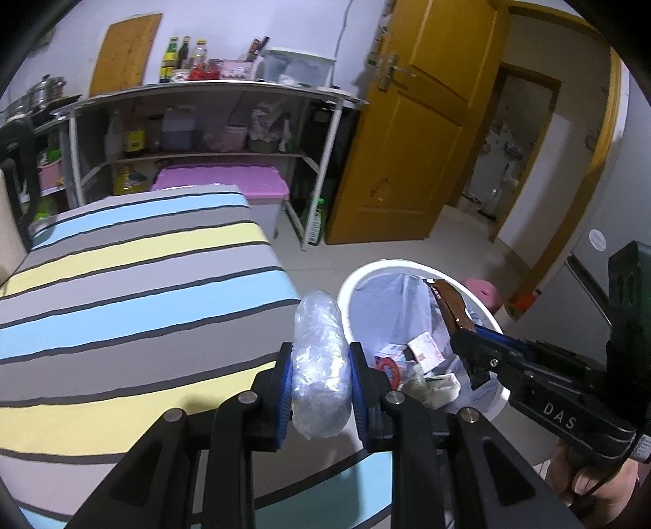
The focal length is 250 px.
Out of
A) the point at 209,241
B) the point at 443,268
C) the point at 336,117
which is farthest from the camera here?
the point at 443,268

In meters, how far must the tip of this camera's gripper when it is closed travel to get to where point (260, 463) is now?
0.097

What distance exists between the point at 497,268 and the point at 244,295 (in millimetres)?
2140

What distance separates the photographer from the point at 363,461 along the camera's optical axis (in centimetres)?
14.9

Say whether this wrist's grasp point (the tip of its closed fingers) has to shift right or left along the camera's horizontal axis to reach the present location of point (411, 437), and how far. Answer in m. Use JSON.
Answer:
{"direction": "right", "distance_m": 0.025}

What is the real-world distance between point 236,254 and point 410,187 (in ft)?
3.992

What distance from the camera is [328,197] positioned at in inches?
46.04

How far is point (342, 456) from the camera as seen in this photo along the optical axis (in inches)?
5.88

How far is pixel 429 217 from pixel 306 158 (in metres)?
0.913

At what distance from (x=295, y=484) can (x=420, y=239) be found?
170.4cm

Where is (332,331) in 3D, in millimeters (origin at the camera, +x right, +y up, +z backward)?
(4, -22, -116)

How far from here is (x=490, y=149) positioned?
231.5cm

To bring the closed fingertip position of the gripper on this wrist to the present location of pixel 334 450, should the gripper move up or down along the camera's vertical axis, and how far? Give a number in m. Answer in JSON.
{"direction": "down", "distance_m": 0.086}

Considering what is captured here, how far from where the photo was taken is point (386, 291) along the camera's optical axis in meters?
0.347

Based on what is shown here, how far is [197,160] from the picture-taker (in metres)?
0.956

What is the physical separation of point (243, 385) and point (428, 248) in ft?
5.356

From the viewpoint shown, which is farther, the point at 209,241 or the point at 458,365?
the point at 458,365

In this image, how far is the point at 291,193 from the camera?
137.8cm

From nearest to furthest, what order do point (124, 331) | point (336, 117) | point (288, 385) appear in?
point (288, 385)
point (124, 331)
point (336, 117)

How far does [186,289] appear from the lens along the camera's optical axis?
227mm

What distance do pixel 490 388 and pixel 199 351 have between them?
1.059 feet

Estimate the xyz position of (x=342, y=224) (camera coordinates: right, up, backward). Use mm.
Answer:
(99, 300, -1220)

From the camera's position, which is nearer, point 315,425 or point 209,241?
point 315,425

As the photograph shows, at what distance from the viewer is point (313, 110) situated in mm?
1062

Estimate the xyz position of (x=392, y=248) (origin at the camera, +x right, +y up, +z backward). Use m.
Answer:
(0.414, 0.210, -1.432)

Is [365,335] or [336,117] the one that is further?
[336,117]

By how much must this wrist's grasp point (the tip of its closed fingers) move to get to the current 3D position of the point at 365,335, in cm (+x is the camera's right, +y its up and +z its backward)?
(6.1, -3.8, -22.1)
